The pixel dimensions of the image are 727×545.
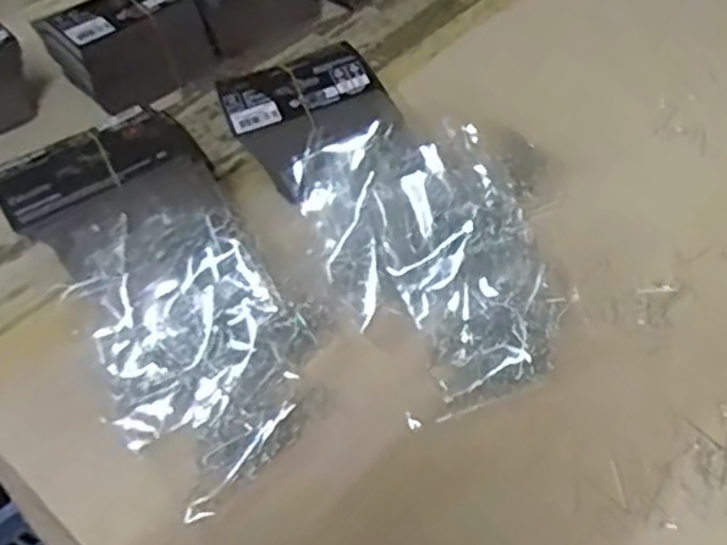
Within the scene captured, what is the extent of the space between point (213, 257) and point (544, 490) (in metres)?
0.240

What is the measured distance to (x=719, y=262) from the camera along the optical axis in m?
0.446

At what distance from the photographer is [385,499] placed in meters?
0.402

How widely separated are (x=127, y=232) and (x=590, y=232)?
288mm

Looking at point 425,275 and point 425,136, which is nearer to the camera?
point 425,275

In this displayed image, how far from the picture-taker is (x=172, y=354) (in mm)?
474

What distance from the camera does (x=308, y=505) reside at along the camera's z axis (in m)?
0.412

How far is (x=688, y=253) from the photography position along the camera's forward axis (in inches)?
17.89

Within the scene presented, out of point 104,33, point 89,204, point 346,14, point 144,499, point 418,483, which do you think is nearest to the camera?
point 418,483

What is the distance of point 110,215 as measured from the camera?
1.663 ft

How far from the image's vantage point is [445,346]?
1.449 ft

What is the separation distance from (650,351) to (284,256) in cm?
23.6

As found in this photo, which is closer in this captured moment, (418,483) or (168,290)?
(418,483)

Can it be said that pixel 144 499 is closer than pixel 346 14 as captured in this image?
Yes

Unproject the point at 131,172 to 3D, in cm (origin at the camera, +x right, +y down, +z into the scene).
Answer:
(-13.6, -6.5, 51.2)

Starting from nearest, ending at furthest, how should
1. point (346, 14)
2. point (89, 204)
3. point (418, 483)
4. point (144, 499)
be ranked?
point (418, 483) → point (144, 499) → point (89, 204) → point (346, 14)

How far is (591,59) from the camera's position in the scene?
0.588 meters

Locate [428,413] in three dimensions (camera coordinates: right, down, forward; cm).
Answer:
(3.9, 7.6, 42.6)

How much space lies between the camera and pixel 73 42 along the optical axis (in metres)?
0.613

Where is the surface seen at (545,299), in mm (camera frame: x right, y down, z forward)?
(112, 17, 449)

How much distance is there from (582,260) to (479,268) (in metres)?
0.067

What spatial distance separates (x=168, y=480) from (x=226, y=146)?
267mm

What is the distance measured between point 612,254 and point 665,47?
9.17 inches
